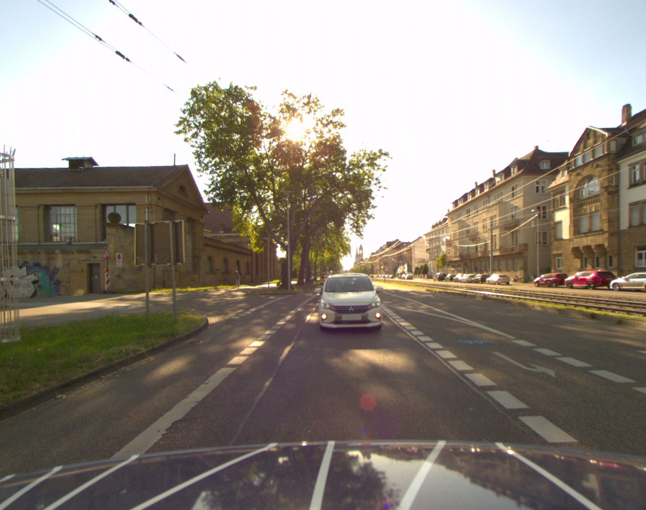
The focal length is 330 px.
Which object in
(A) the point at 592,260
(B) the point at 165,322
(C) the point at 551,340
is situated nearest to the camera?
(C) the point at 551,340

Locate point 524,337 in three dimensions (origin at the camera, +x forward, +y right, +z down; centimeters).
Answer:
(743, 472, 195)

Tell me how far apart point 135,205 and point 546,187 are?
50.9 m

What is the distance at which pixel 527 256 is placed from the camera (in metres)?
45.7

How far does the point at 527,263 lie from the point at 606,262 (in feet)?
46.9

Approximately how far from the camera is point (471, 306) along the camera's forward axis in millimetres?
13627

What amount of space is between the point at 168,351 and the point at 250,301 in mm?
11112

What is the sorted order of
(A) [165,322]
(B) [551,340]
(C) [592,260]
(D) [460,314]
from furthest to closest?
(C) [592,260] → (D) [460,314] → (A) [165,322] → (B) [551,340]

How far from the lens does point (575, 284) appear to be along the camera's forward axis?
29272 millimetres

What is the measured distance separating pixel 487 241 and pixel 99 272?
57.3 metres

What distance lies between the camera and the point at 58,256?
21.5 metres

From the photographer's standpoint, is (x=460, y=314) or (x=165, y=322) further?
(x=460, y=314)

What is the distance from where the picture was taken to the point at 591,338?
6.91 metres

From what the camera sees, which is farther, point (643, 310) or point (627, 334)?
point (643, 310)

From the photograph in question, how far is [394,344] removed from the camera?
7238mm

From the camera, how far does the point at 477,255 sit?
59.7m

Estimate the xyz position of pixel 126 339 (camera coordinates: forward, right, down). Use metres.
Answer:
(7.26, -4.39, 1.91)

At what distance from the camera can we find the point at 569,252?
3673 cm

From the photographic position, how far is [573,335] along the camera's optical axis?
7536 mm

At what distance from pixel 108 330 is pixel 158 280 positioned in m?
18.8

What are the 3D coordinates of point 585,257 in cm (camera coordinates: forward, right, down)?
(3452, 2829, 39)

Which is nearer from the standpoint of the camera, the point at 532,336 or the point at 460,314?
the point at 532,336

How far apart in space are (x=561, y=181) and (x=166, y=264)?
4447 cm
